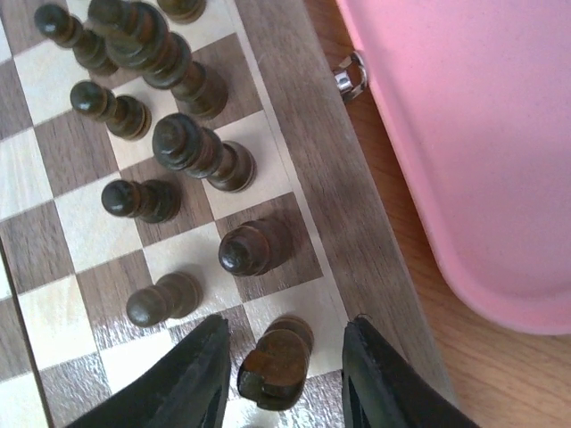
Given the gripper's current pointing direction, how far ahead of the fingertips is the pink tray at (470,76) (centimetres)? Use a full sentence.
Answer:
Projected onto the approach axis, the distance from the fingertips to the pink tray at (470,76) comes to 7 cm.
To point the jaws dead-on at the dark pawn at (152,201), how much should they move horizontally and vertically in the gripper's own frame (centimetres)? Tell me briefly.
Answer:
Move 5 cm to the left and 3 cm up.
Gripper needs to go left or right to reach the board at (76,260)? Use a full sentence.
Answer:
With the gripper as reference, the board at (76,260) sits to the left.
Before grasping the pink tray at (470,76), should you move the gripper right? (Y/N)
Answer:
Y
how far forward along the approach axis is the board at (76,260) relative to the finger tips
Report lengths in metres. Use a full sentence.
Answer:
The remaining forward travel before the fingers are even with the board at (76,260) is 0.04 m.
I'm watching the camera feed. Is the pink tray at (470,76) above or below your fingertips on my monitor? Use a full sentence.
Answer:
In the photo, the pink tray at (470,76) is above the fingertips.
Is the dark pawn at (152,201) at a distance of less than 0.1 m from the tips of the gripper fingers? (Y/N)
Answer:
Y
